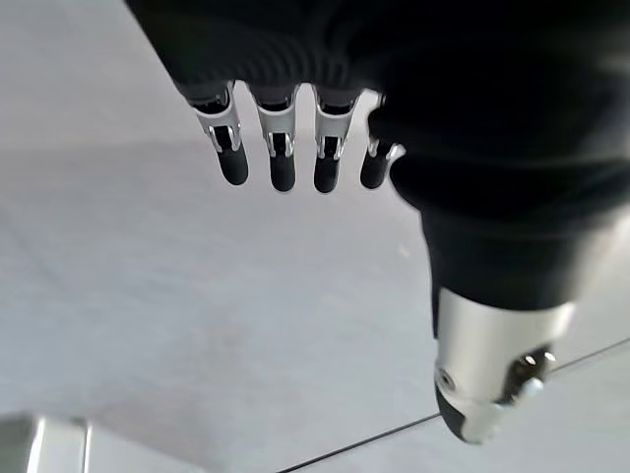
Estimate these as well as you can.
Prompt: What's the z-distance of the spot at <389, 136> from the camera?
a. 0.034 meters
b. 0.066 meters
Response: b. 0.066 meters

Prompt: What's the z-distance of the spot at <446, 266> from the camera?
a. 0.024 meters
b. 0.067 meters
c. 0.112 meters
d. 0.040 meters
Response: b. 0.067 meters

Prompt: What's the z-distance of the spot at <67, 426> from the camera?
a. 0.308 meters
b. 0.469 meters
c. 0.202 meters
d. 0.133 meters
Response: d. 0.133 meters

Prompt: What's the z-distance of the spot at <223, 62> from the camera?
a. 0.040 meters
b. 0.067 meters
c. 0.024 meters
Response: b. 0.067 meters

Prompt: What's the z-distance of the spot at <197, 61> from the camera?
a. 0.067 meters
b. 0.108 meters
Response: a. 0.067 meters

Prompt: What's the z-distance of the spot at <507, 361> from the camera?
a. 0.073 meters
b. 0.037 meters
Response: a. 0.073 meters

